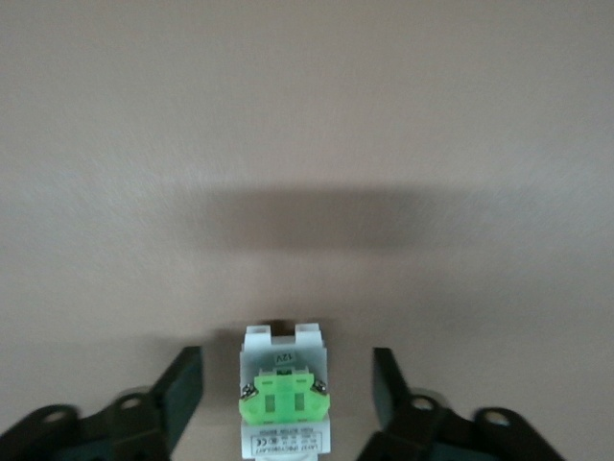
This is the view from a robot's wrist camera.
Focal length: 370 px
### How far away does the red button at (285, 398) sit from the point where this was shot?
Its depth is about 153 millimetres.

